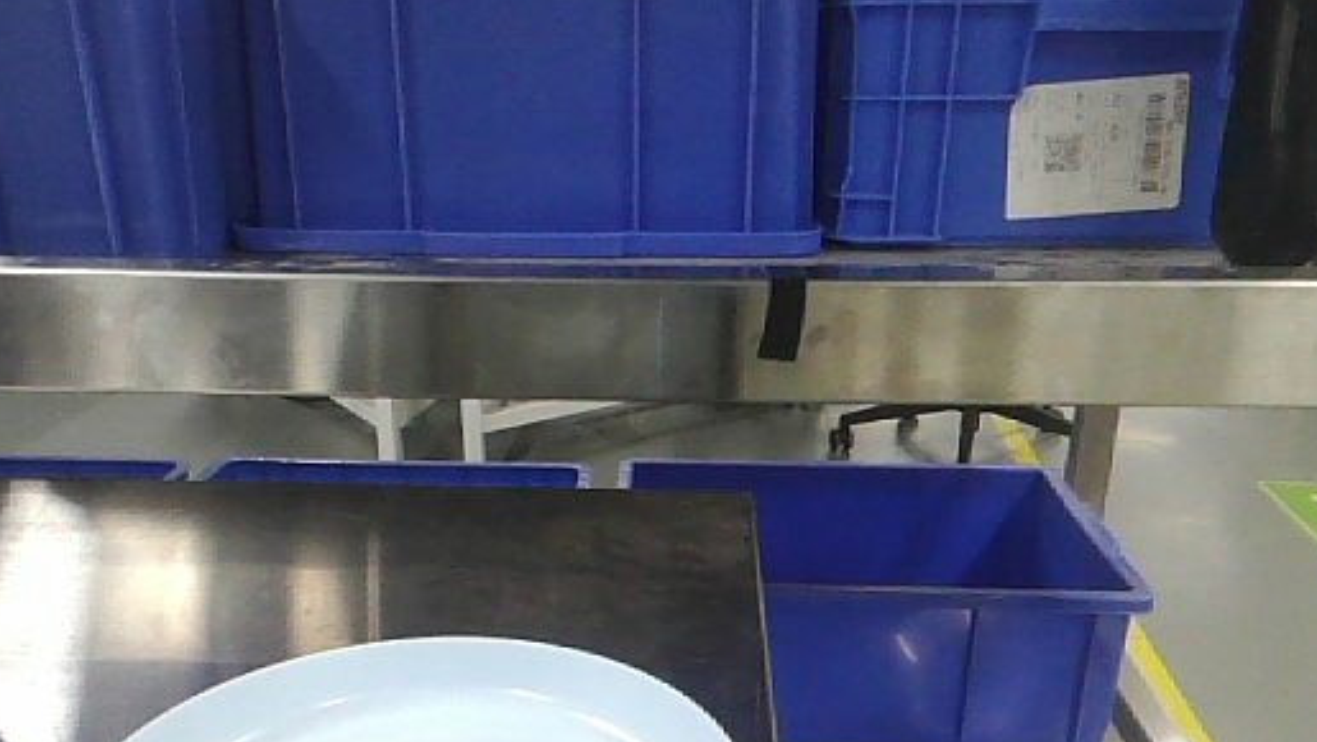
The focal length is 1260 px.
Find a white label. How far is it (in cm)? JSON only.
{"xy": [1100, 144], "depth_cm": 72.9}
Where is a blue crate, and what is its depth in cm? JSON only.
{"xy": [952, 605], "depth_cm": 109.1}
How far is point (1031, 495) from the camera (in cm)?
140.2
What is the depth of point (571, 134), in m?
0.735
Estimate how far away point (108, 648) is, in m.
0.473
